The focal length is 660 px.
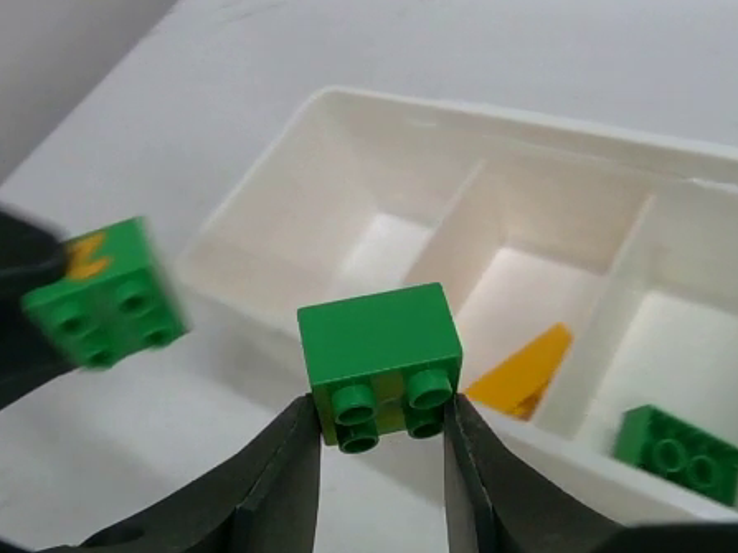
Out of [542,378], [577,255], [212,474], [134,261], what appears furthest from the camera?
[577,255]

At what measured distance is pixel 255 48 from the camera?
0.62 m

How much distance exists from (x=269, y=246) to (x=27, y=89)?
1.602ft

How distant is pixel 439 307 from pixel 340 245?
0.28 meters

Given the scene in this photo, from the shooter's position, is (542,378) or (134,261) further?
(542,378)

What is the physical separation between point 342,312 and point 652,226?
208 millimetres

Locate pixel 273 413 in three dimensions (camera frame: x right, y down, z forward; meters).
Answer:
(-0.054, 0.078, 0.368)

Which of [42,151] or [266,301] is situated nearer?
[266,301]

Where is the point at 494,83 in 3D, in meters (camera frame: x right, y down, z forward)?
(0.089, -0.136, 0.469)

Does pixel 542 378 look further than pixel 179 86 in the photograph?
No

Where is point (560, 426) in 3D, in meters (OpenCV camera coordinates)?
(0.081, 0.064, 0.269)

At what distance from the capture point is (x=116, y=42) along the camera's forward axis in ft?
2.54

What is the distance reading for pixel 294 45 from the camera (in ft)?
1.96

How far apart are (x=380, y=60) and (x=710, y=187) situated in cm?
33.4

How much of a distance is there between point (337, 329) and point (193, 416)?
279 millimetres

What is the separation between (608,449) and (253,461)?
227 mm

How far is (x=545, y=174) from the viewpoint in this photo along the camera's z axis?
0.31 metres

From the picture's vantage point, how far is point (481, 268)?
363 millimetres

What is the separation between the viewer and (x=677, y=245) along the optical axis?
11.59 inches

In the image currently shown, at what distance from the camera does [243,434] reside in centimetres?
36.6

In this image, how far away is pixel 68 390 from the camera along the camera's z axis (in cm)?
43.8

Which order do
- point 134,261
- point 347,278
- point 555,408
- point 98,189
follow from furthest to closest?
point 98,189, point 347,278, point 555,408, point 134,261

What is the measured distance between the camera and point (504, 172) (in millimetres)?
329
